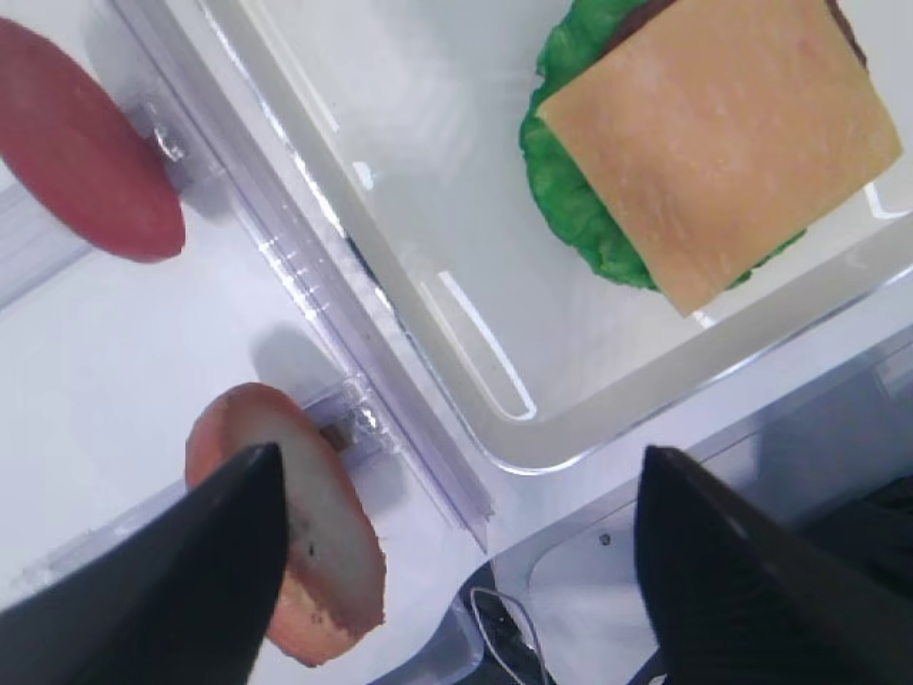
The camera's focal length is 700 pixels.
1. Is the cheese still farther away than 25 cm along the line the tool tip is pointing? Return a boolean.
False
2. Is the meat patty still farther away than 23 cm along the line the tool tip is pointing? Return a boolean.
False
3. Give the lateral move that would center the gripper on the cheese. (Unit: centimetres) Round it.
9 cm right.
